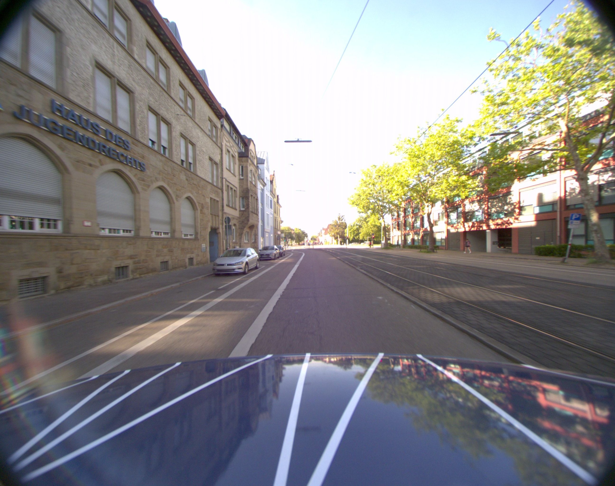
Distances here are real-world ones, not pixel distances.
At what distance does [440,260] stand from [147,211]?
18.9 meters

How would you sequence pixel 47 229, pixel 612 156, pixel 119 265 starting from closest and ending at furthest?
pixel 47 229 < pixel 119 265 < pixel 612 156

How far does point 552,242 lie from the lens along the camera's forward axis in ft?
60.8

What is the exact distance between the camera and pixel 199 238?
1565 cm

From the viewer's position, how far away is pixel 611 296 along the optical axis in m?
5.36

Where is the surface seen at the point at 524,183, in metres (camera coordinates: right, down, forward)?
(20.69, -5.92, 20.74)

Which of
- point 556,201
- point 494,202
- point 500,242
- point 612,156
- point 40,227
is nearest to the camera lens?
point 40,227

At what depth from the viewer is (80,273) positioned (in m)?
7.57

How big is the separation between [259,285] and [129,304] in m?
4.16

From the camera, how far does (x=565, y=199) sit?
691 inches

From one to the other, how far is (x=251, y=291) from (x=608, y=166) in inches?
979

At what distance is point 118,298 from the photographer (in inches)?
276

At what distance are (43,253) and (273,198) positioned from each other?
39091 millimetres

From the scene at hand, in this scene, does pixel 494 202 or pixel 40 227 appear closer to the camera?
pixel 40 227

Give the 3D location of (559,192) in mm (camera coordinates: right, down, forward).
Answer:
(20638, -4324, 17771)

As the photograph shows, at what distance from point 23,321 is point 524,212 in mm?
32434

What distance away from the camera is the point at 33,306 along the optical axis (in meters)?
6.13

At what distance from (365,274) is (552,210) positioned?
20494 mm

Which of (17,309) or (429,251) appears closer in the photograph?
(17,309)

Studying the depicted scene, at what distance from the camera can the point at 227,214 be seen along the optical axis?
68.1 ft

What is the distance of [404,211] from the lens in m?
47.6

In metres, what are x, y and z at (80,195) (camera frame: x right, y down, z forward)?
(-8.05, -1.74, 7.62)

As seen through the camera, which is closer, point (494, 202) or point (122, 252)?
point (122, 252)
